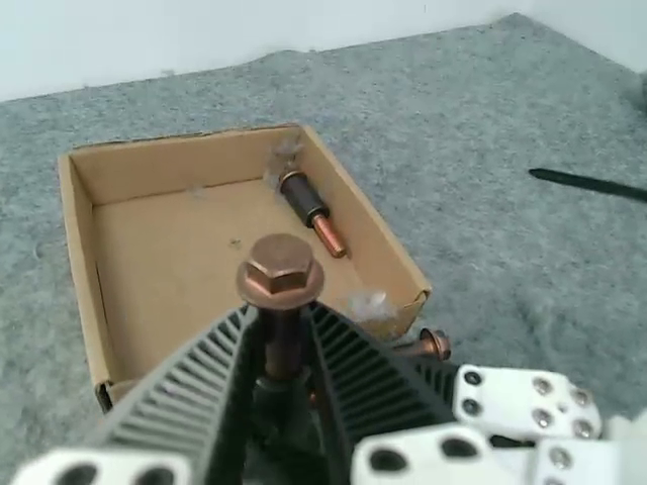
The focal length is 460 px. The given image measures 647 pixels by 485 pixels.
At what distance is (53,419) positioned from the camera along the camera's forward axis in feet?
0.67

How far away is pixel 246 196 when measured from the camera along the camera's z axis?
1.044 feet

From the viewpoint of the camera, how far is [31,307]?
24.2 centimetres

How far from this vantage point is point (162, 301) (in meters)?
0.26

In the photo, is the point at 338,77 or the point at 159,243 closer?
the point at 159,243

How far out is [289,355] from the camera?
0.12m

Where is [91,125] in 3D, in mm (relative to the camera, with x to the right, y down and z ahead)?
(-184, -95, 363)

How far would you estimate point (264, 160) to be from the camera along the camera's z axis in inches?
12.77

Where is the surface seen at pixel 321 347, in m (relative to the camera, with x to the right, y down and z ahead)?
(0.000, 0.023, 0.105)

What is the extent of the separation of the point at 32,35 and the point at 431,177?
12.67 inches

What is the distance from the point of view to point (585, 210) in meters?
0.35

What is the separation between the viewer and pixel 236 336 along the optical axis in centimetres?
10.8

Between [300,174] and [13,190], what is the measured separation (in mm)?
188

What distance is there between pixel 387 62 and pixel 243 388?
0.45 meters

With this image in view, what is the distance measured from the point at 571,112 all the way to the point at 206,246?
373 mm

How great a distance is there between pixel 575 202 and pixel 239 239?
258 mm

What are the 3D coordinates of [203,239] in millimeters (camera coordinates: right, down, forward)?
(-76, -4, 289)

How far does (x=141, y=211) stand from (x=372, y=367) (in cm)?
24.7

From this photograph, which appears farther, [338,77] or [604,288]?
[338,77]

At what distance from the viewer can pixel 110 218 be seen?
29.3cm

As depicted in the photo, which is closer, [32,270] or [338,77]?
[32,270]
